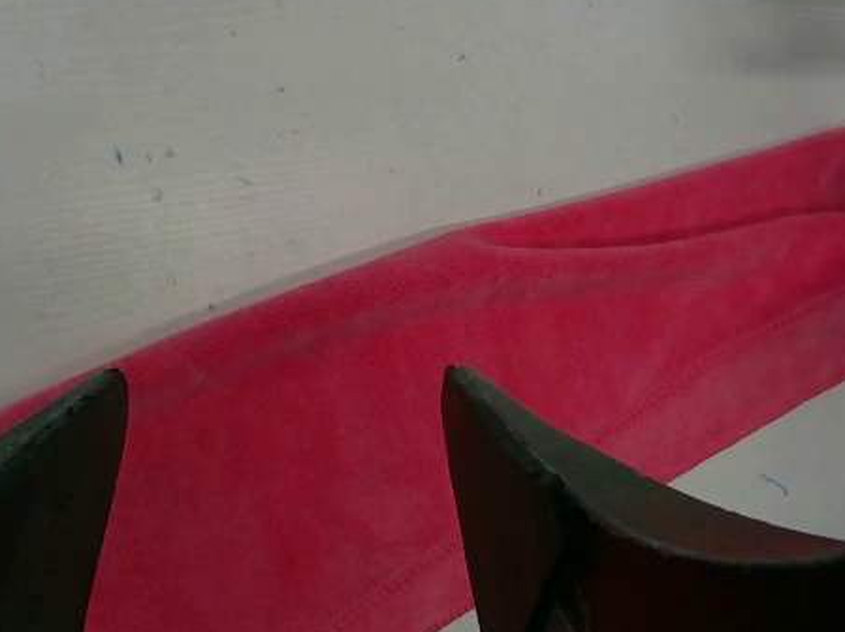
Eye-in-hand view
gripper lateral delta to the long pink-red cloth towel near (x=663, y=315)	Right by 6.7 in
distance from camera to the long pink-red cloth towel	13.8 in
